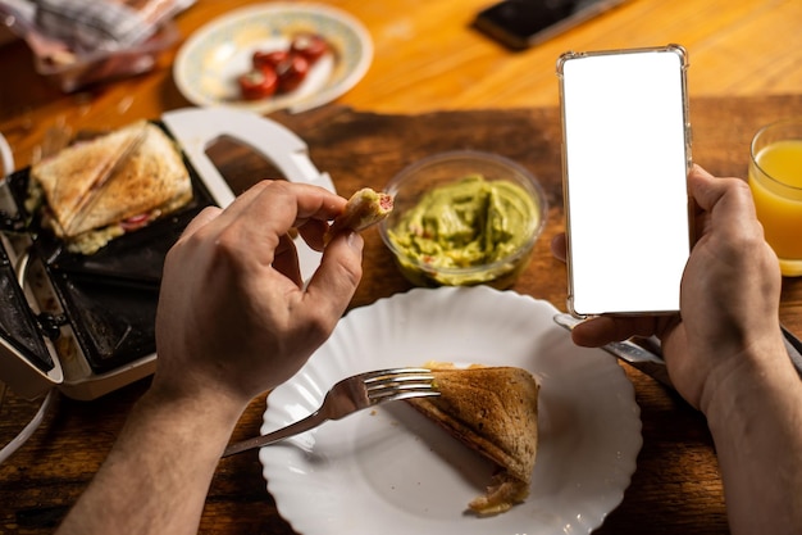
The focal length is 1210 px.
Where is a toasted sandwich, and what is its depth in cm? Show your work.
Pixel: (110, 185)
Endpoints: (42, 211), (181, 159)
Apparent span = sqrt((181 - 42)**2 + (211 - 159)**2) = 148 px
Physical span ~ 10.9 cm
Distance from the camera = focal length * physical span / apparent span = 1210 * 10.9 / 148 = 89.1 cm
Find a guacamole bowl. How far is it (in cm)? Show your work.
Pixel: (464, 220)
Endpoints: (379, 230), (546, 209)
Apparent span = sqrt((546 - 379)**2 + (230 - 209)**2) = 168 px
Physical span ~ 12.0 cm
Distance from the camera = focal length * physical span / apparent span = 1210 * 12.0 / 168 = 86.4 cm
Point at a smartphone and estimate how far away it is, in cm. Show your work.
Pixel: (624, 178)
Endpoints: (624, 50), (627, 312)
Apparent span = sqrt((627 - 624)**2 + (312 - 50)**2) = 262 px
Physical span ~ 15.9 cm
Distance from the camera = focal length * physical span / apparent span = 1210 * 15.9 / 262 = 73.4 cm
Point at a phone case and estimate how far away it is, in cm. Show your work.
Pixel: (623, 253)
Endpoints: (620, 312), (628, 50)
Apparent span = sqrt((628 - 620)**2 + (312 - 50)**2) = 262 px
Physical span ~ 15.8 cm
Distance from the camera = focal length * physical span / apparent span = 1210 * 15.8 / 262 = 73.0 cm
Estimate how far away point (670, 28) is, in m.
1.149
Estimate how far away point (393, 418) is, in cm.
75.5
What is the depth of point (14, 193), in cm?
90.2
